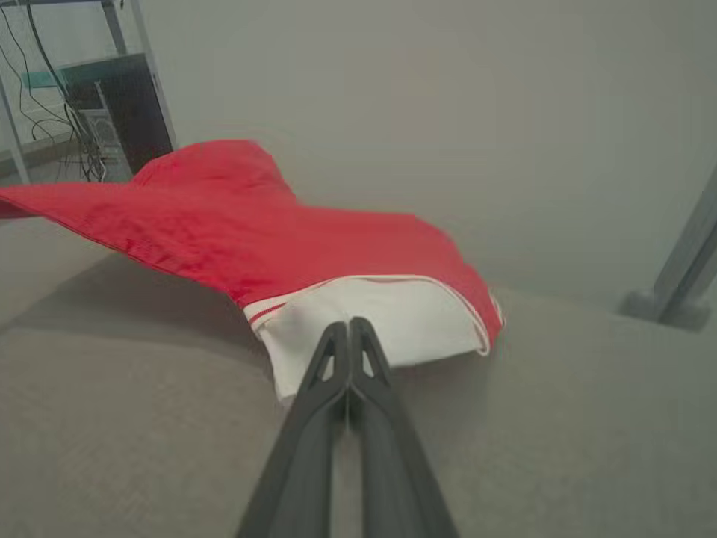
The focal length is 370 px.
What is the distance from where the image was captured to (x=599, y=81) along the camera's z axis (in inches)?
18.65

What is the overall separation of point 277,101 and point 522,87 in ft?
1.354

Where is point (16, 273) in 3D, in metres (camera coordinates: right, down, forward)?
(-0.374, 0.003, 0.378)

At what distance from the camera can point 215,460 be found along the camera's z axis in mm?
202

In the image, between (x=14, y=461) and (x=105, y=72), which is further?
(x=105, y=72)

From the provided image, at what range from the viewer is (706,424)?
0.235m

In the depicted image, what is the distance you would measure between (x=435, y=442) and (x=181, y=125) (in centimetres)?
87.6

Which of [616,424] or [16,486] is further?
[616,424]

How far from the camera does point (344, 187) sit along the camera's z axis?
716mm

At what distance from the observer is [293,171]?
0.752 metres

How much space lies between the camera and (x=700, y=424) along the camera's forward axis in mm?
235

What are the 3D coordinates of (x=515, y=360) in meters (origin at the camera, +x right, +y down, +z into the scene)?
(0.119, 0.070, 0.279)

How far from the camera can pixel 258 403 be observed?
23.6 centimetres

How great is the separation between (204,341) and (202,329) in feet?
0.050

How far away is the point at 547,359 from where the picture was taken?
0.282 meters

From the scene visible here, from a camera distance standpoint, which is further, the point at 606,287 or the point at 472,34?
the point at 606,287

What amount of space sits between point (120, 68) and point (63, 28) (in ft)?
4.204

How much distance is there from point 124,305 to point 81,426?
5.20 inches

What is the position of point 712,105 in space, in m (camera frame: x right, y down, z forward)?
(0.406, -0.188, 0.434)

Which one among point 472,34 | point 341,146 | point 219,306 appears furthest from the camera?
point 341,146

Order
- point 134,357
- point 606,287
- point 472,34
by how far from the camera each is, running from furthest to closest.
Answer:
point 606,287, point 472,34, point 134,357

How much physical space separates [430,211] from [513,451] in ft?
1.618

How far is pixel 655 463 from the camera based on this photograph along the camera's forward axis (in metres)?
0.209
